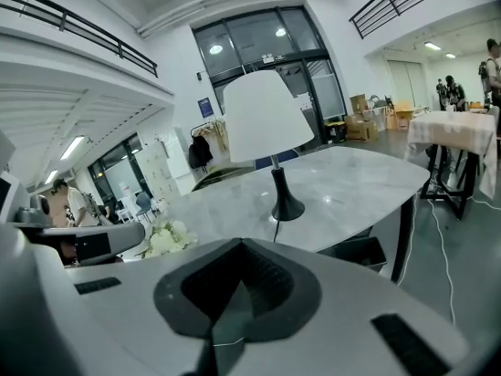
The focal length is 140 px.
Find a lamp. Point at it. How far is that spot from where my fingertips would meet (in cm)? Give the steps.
Where the fingertips would meet: at (232, 235), depth ≈ 10.7 cm
Lamp: at (266, 116), depth ≈ 24.8 cm
Ahead = object depth - fingertip depth = 24.8 - 10.7 = 14.1 cm
Right of the fingertips ≈ 5.4 cm
Down from the fingertips ≈ -15.6 cm
Distance = √(ahead² + right² + down²) = √(14.1² + 5.4² + (-15.6)²) = 21.7 cm
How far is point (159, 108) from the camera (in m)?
3.060
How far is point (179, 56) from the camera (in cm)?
279.7
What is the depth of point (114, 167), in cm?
363.2
